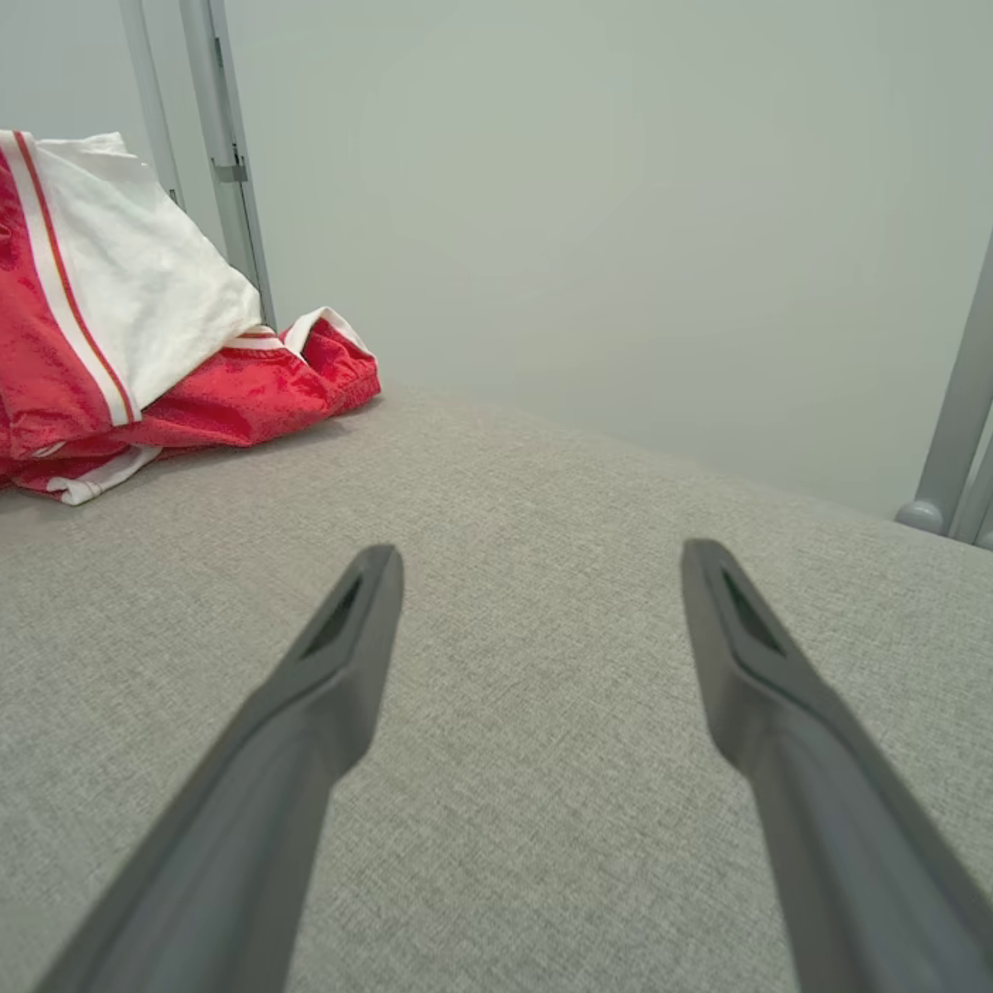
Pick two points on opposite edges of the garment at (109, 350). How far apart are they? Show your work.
Physical size ≈ 20.0 cm
Endpoints: (101, 136), (115, 484)
Size in the image = sqrt((115 - 101)^2 + (484 - 136)^2) = 348 px
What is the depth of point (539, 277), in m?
0.806
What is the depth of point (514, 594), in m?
0.288
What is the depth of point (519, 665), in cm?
25.0
